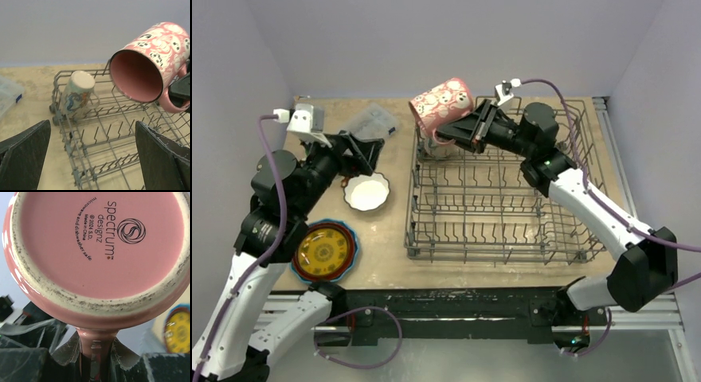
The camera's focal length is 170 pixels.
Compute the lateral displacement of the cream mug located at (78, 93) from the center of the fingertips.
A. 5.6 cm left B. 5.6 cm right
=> A
